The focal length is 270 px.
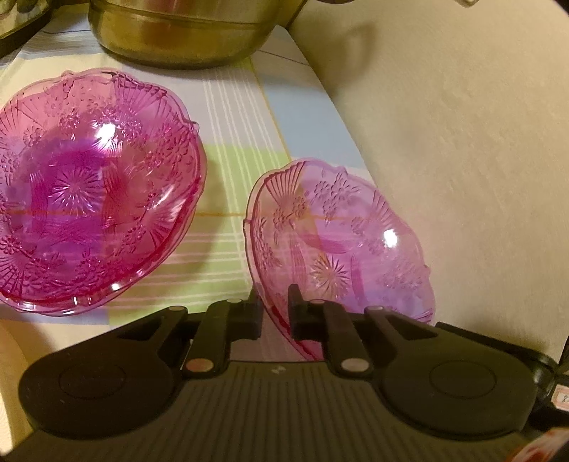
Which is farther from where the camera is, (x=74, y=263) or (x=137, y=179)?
(x=137, y=179)

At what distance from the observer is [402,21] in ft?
0.813

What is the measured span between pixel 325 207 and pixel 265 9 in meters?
0.222

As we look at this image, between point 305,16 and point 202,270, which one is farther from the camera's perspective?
point 305,16

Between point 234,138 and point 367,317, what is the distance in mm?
210

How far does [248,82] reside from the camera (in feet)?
0.982

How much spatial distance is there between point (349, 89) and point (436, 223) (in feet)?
0.768

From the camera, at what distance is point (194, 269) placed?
0.578 feet

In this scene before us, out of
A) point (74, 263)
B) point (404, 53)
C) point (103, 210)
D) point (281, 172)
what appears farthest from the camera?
point (404, 53)

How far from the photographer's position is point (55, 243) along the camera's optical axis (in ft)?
0.418

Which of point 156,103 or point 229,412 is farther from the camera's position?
point 156,103

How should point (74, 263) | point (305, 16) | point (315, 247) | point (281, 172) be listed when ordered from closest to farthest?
point (74, 263) < point (281, 172) < point (315, 247) < point (305, 16)

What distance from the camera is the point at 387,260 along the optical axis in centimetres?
22.6

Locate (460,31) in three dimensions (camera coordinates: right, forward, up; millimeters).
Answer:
(209, 186, 221)

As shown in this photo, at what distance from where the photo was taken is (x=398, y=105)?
28.5 centimetres

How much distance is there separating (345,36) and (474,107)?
0.248 metres

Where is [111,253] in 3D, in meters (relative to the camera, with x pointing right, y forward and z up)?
(-0.101, 0.138, -0.018)

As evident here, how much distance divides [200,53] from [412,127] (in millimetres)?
257

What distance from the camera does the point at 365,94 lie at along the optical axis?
328 millimetres

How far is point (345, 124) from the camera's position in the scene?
365mm

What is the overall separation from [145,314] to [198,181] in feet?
0.298

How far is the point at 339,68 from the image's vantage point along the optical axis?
36.0cm

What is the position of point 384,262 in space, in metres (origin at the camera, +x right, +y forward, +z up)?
(0.097, 0.226, -0.034)
